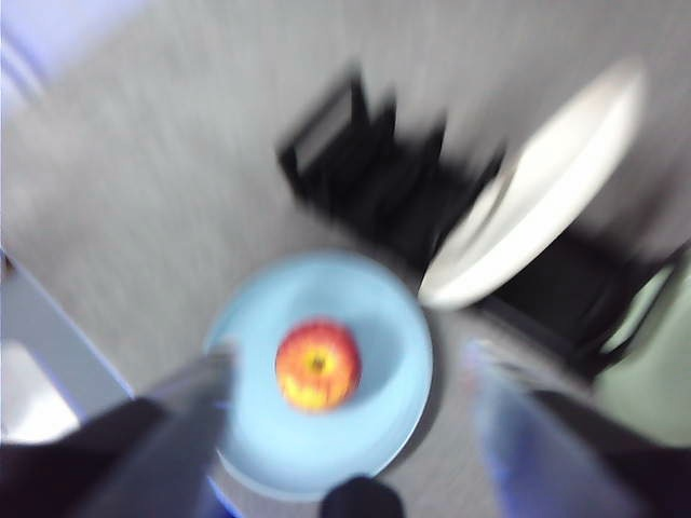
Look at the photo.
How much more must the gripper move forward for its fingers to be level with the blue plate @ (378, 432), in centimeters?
19.5
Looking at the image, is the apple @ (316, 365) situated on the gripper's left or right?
left
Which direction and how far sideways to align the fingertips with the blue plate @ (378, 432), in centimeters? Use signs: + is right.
+2.0
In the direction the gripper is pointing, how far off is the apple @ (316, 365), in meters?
0.192
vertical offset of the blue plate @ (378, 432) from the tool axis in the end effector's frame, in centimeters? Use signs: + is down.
+19.7
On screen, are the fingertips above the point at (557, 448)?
yes
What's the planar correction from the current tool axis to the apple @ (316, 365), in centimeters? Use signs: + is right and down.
[-2.7, +13.3]
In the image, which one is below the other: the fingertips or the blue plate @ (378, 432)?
the blue plate @ (378, 432)
